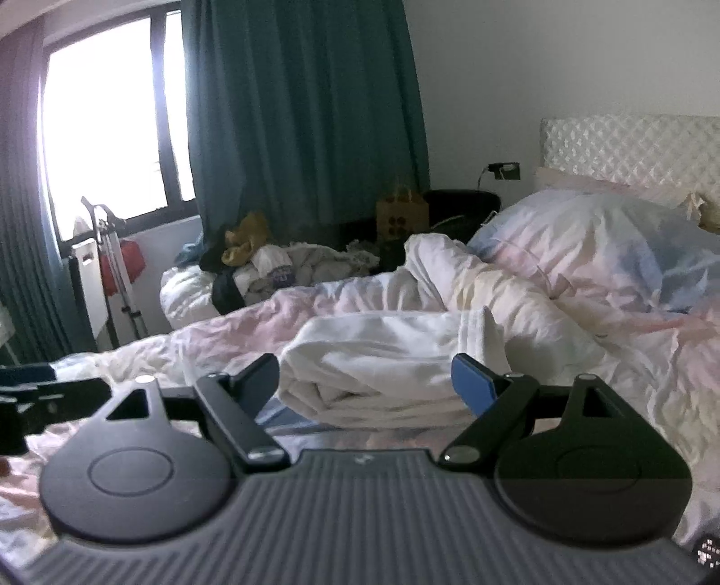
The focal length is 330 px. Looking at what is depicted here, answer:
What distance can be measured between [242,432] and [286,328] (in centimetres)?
65.9

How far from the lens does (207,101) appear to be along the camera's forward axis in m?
1.42

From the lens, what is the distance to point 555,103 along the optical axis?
1.12 metres

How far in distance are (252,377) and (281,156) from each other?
71.62 inches

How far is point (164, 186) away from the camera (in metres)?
1.64

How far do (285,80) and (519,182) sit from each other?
4.534 ft

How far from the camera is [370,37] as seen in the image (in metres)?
1.73

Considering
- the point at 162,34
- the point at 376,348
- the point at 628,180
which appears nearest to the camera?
the point at 376,348

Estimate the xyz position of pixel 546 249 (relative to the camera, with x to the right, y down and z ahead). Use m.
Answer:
(0.401, -0.069, 0.661)

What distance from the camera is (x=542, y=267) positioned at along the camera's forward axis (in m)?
0.67

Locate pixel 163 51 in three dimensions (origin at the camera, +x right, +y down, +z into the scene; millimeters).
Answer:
(-1243, -1410, 1388)

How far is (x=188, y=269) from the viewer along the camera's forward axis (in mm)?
1393

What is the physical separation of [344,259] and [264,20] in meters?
1.51

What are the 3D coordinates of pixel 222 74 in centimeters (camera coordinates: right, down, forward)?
(-77.2, -110.6, 141.2)

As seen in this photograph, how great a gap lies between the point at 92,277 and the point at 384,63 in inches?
79.76

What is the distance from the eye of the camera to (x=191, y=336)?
689 millimetres

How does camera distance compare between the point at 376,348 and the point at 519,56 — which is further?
the point at 519,56

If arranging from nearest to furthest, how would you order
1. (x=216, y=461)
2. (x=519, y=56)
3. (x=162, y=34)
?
(x=216, y=461), (x=519, y=56), (x=162, y=34)

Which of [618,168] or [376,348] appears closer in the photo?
[376,348]

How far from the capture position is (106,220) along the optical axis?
3.746 ft

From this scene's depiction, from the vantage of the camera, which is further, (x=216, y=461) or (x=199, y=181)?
(x=199, y=181)

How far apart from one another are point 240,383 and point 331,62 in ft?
6.84

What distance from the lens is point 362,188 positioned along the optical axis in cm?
197.2
